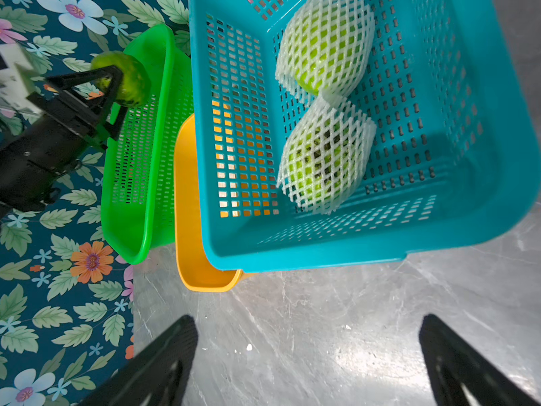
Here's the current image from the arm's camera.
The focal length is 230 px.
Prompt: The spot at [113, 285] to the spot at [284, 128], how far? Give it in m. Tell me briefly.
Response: About 0.719 meters, straight-line.

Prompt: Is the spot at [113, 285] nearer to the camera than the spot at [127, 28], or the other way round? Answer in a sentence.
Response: The spot at [127, 28] is closer to the camera.

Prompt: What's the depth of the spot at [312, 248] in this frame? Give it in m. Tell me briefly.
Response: 0.158 meters, roughly.

